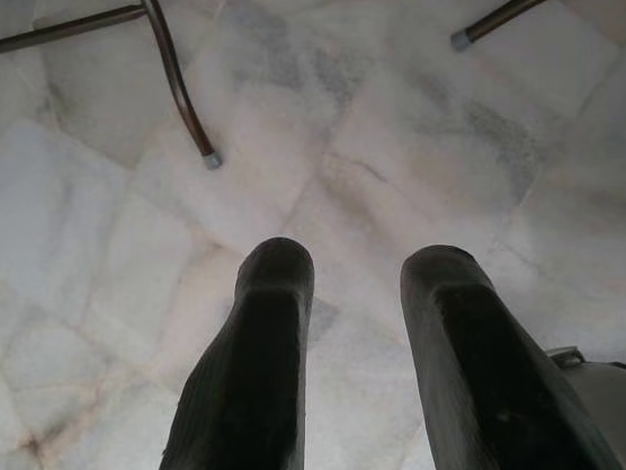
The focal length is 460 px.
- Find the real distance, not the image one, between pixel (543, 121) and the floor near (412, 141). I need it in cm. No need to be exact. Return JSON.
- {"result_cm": 18}
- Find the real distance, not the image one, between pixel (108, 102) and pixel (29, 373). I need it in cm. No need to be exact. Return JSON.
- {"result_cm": 49}
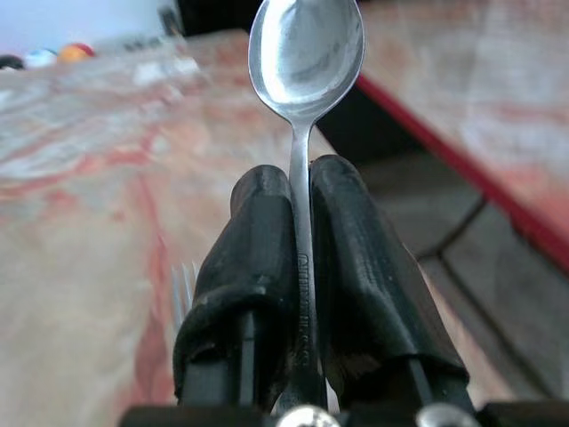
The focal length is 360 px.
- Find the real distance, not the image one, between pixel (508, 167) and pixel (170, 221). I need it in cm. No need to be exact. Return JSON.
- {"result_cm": 25}
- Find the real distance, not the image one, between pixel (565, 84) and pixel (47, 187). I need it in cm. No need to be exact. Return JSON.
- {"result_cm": 51}
